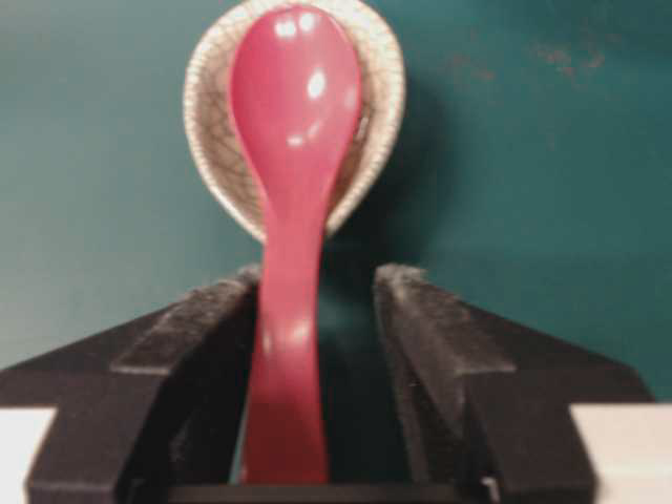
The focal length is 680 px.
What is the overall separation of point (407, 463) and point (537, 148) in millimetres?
104

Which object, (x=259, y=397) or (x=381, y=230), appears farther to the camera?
(x=381, y=230)

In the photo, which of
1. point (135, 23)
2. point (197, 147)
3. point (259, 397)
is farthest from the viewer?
point (135, 23)

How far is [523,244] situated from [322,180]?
0.196 ft

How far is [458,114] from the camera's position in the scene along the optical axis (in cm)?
21.7

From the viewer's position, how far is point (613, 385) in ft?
0.279

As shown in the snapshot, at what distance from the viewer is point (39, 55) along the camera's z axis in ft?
0.821

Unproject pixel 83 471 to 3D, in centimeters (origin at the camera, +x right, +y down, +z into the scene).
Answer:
(-2.6, 2.2, 7.1)

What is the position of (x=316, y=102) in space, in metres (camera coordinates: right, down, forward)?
(-0.004, -0.047, 0.202)

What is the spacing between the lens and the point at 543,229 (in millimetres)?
194

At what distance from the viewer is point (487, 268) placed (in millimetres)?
190

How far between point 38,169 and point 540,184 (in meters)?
0.159

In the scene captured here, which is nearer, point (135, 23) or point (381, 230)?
point (381, 230)

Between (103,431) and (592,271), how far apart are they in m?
0.147

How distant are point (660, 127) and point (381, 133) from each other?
0.089 m

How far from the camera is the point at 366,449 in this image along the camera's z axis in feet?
0.552

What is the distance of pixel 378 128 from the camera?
0.624 ft

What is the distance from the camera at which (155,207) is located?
0.211 meters

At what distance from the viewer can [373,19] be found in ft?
0.659

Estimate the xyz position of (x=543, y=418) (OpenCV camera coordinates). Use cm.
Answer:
(2.5, 1.8, 8.0)

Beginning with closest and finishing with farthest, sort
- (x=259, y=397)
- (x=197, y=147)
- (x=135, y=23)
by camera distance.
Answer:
(x=259, y=397), (x=197, y=147), (x=135, y=23)

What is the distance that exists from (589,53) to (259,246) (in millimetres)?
126

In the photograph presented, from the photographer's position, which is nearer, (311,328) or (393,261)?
(311,328)
